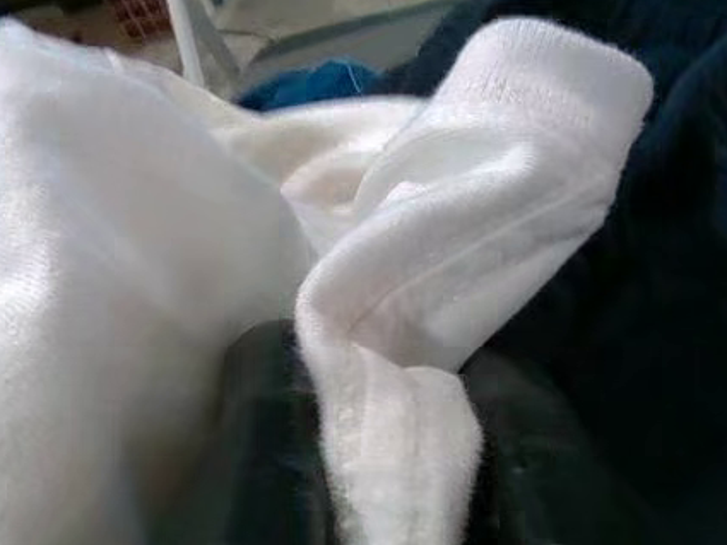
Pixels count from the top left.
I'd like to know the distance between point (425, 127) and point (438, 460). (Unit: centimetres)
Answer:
Just about 4.7 cm.
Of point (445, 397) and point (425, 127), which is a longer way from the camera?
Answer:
I think point (425, 127).
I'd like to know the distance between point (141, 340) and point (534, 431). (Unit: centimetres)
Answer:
4.3 cm or so.
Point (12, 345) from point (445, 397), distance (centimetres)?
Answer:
Close to 4.2 cm.
